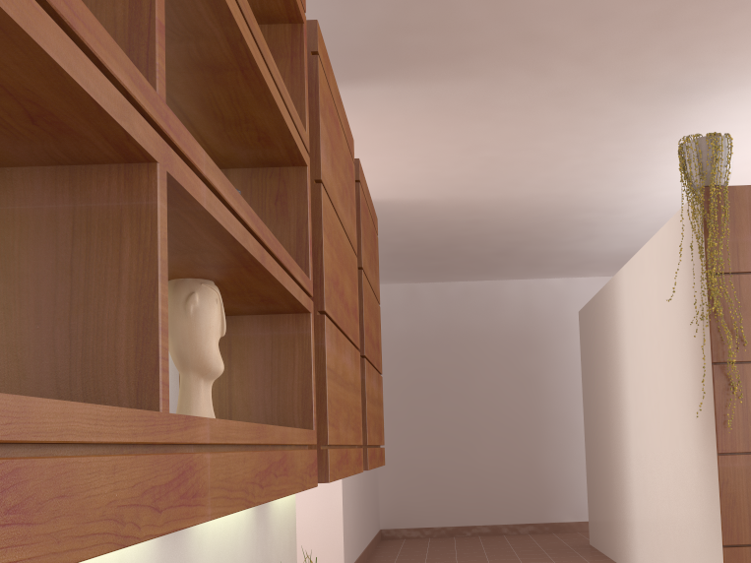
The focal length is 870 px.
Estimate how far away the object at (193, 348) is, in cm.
156.6
